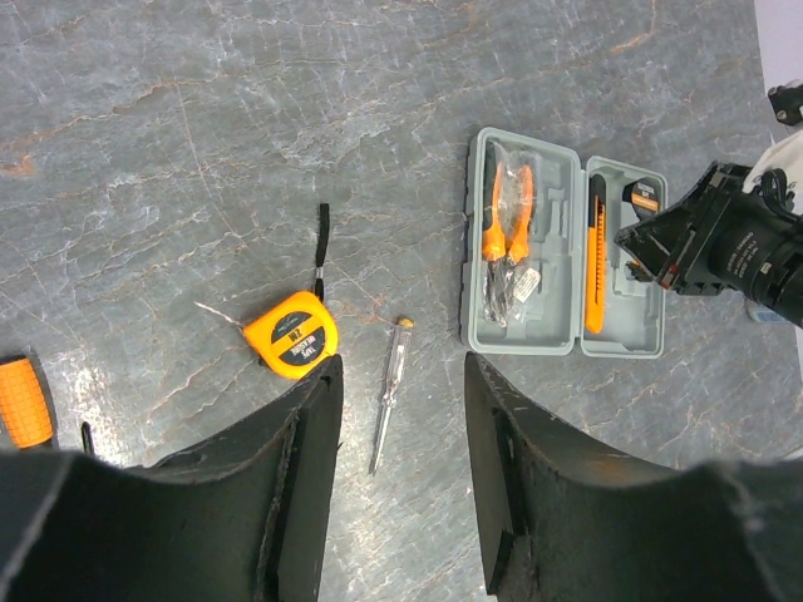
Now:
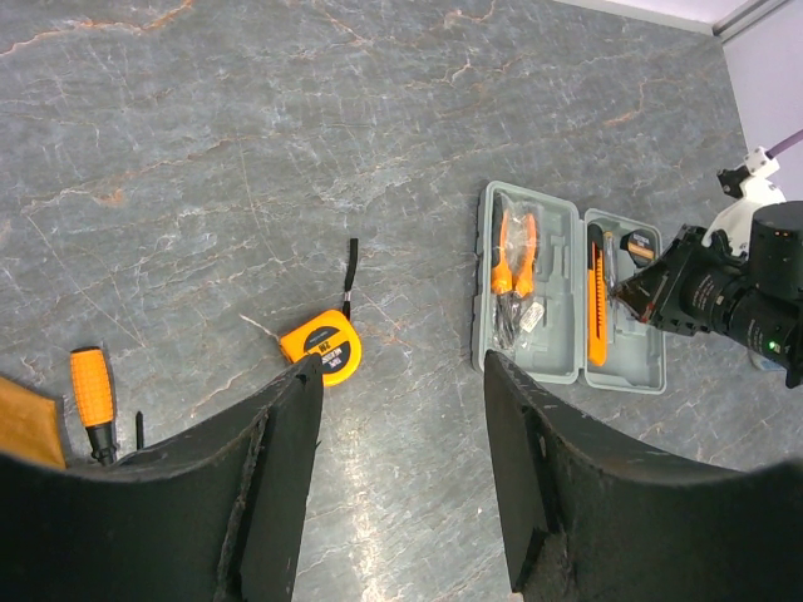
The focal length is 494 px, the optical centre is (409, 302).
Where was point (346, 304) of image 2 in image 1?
[319, 281]
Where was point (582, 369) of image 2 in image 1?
[578, 338]
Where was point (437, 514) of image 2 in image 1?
[424, 499]
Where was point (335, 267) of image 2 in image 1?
[304, 239]
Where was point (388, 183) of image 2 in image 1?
[362, 134]
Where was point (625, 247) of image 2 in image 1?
[628, 199]
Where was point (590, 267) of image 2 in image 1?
[591, 225]
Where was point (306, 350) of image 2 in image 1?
[275, 340]
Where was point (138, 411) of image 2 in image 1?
[83, 422]
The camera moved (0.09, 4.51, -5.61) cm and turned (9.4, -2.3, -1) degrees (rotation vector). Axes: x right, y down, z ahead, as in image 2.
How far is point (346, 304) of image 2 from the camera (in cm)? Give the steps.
In image 1: (319, 281)
Lens distortion: small
Corrected for the turn = (319, 281) rotated by (-9.4, 2.3, 1) degrees = (339, 361)
Disparity in y = 361 − 304 = 57 px
Pixels from centre = 361 − 302 = 59 px
Depth = (focal length × move down − pixels from centre × move ahead) ÷ disparity = (494 × 4.51 − 59 × (-5.61)) ÷ 57 = (2227.94 − (-330.99)) ÷ 57 = 2558.93 ÷ 57 = 44.9 cm
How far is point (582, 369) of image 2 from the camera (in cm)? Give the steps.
In image 1: (578, 338)
Lens distortion: small
Corrected for the turn = (578, 338) rotated by (-9.4, 2.3, 1) degrees = (604, 426)
Disparity in y = 426 − 369 = 57 px
Pixels from centre = 426 − 302 = 124 px
Depth = (focal length × move down − pixels from centre × move ahead) ÷ disparity = (494 × 4.51 − 124 × (-5.61)) ÷ 57 = (2227.94 − (-695.64)) ÷ 57 = 2923.58 ÷ 57 = 51.3 cm
